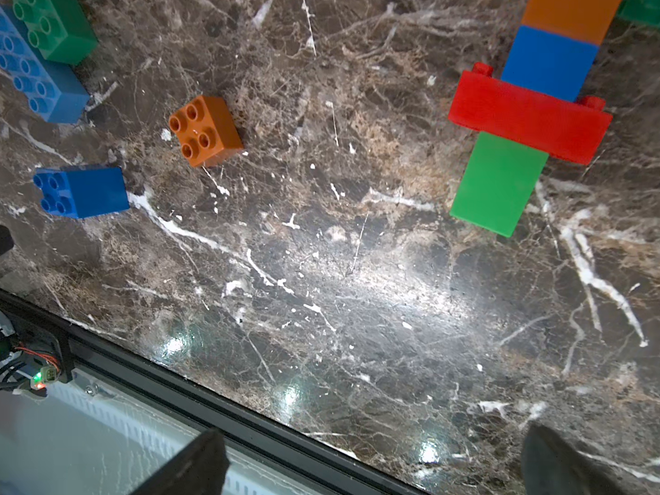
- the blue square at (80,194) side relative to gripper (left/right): left
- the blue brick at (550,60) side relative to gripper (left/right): right
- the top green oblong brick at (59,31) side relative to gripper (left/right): left
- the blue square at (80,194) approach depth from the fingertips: 16.3 cm
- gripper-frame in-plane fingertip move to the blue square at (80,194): 22.1 cm left, 3.2 cm up
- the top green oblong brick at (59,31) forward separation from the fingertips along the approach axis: 18.3 cm
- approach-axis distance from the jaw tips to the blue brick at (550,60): 8.7 cm
